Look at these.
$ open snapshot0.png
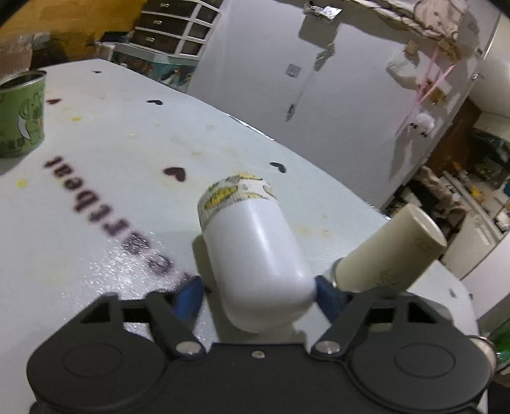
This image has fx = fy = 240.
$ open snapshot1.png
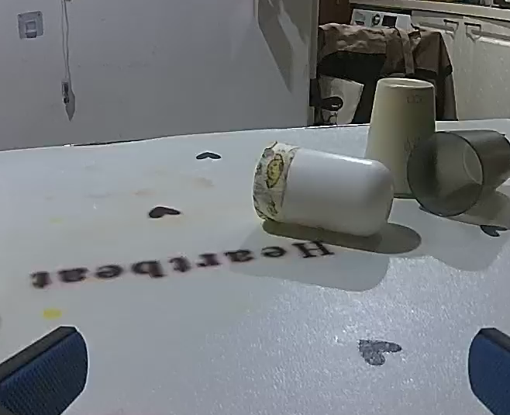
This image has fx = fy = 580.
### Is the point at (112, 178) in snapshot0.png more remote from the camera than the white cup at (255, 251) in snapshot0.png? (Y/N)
Y

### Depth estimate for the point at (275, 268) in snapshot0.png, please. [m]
0.128 metres

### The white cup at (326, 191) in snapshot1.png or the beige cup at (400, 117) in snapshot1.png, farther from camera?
The beige cup

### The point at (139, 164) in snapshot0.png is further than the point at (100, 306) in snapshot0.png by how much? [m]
0.156 metres

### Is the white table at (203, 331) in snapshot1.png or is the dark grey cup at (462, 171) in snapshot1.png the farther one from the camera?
The dark grey cup

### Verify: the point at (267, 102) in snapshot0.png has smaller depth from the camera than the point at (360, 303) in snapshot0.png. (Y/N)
N

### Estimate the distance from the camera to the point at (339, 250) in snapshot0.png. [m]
0.268 metres

